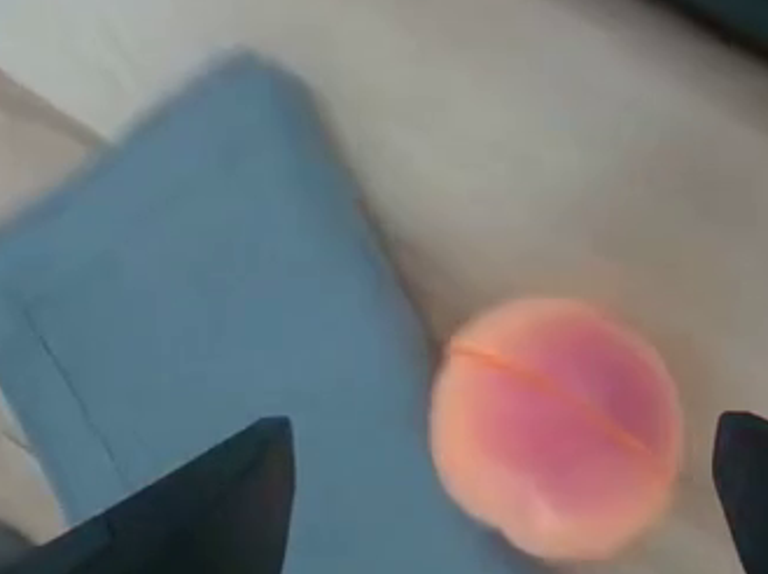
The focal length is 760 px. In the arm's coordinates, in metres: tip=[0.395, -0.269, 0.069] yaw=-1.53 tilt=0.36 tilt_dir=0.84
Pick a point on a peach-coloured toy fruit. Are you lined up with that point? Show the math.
Peach-coloured toy fruit: at (554, 393)
Going straight down, the gripper lands at: (537, 389)
Gap right in the image ≈ 0.003 m
Gap up in the image ≈ 0.000 m
Image right, in the arm's axes = (cos(yaw), sin(yaw)) = (cos(-1.53), sin(-1.53)) = (0.041, -0.999)
Image up, in the arm's axes = (-sin(yaw), cos(yaw)) = (0.999, 0.041)
Move = gap right * image right + gap up * image up = 0.003 * (0.041, -0.999) + 0.000 * (0.999, 0.041) = (0.000, -0.003) m
Goal = tip + move = (0.395, -0.269) + (0.000, -0.003) = (0.395, -0.272) m
Distance to move = sqrt(0.000^2 + (-0.003)^2) = 0.003 m
Lined up (within 0.02 m)? 0.003 < 0.02, so yes
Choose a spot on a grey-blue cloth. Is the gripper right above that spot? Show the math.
Grey-blue cloth: at (180, 304)
Going straight down, the gripper lands at: (537, 389)
Gap right in the image ≈ -0.092 m
Gap up in the image ≈ 0.011 m
Image right, in the arm's axes = (cos(yaw), sin(yaw)) = (cos(-1.53), sin(-1.53)) = (0.041, -0.999)
Image up, in the arm's axes = (-sin(yaw), cos(yaw)) = (0.999, 0.041)
Move = gap right * image right + gap up * image up = -0.092 * (0.041, -0.999) + 0.011 * (0.999, 0.041) = (0.007, 0.092) m
Goal = tip + move = (0.395, -0.269) + (0.007, 0.092) = (0.402, -0.177) m
Distance to move = sqrt(0.007^2 + 0.092^2) = 0.092 m
Lined up (within 0.02 m)? 0.092 >= 0.02, so no
